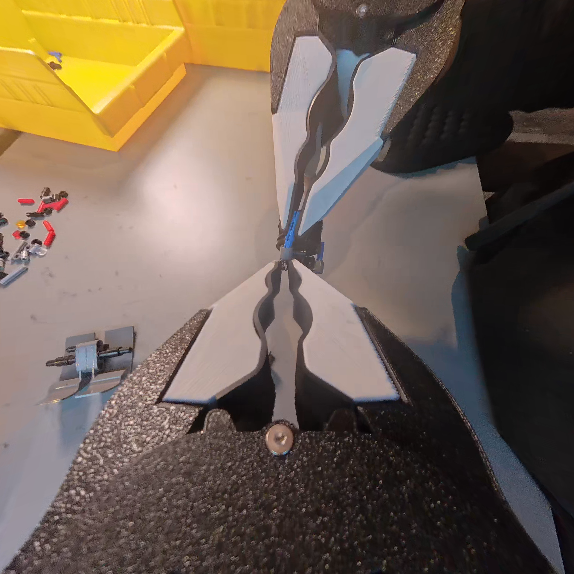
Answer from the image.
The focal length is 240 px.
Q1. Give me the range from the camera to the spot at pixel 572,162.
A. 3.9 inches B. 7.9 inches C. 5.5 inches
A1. B.

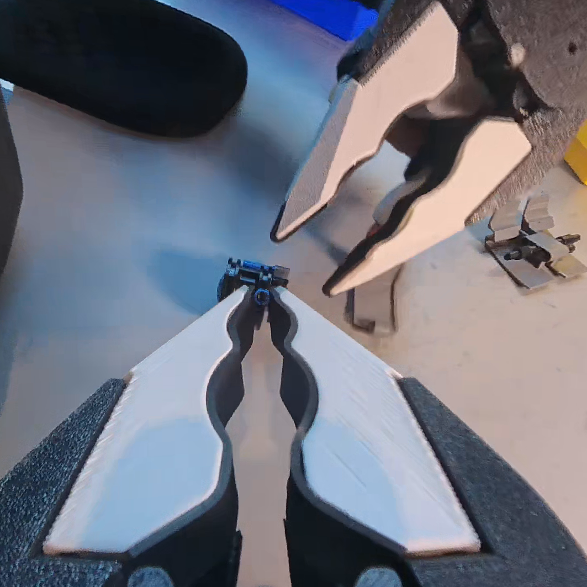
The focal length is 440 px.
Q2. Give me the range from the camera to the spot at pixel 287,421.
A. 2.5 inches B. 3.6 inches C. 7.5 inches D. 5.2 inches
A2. C.

